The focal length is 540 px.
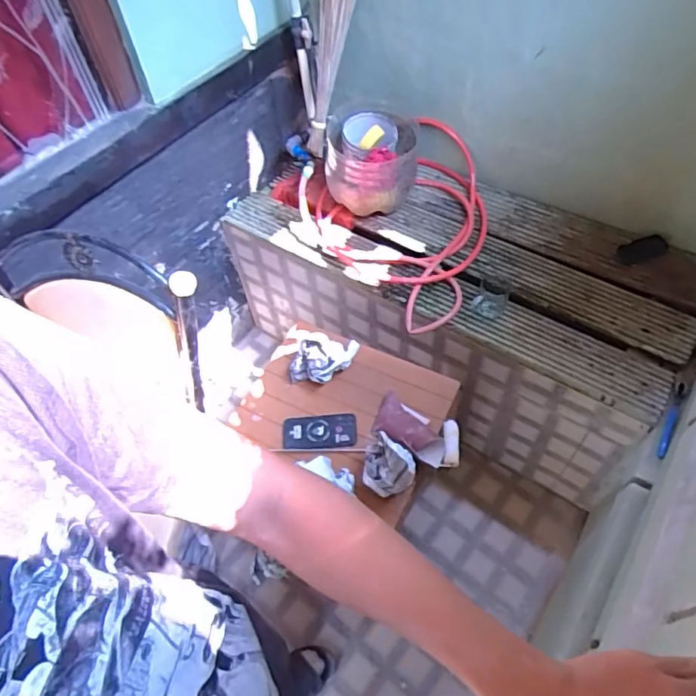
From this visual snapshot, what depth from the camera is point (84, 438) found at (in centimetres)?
30.8

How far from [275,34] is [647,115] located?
0.92 metres

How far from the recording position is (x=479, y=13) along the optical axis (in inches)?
50.27

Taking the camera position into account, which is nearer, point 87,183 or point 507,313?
point 87,183

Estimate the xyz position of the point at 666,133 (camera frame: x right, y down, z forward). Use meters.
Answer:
(0.736, -0.495, 1.251)

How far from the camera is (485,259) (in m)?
1.42

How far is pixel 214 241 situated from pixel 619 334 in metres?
1.09

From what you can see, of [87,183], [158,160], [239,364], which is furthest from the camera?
[239,364]

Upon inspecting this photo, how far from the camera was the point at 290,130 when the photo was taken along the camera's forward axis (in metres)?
1.57

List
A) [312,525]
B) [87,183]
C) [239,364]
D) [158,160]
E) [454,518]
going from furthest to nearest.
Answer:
[239,364]
[454,518]
[158,160]
[87,183]
[312,525]

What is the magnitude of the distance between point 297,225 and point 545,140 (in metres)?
0.69

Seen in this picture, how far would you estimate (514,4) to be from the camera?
1.22 metres

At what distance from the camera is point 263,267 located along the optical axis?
1.60 meters

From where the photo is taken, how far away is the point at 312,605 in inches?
57.50

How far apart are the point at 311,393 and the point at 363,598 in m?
0.91

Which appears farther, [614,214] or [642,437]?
[614,214]

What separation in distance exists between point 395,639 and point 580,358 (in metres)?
0.85

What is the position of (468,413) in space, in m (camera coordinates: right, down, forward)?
(0.348, 0.189, 1.562)

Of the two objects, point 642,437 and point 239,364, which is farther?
point 239,364

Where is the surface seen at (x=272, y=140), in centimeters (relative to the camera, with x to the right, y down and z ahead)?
(-21.6, -59.2, 154.1)

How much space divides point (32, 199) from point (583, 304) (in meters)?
1.22

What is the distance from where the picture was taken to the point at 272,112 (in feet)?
4.88

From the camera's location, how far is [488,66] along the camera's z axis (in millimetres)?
1357
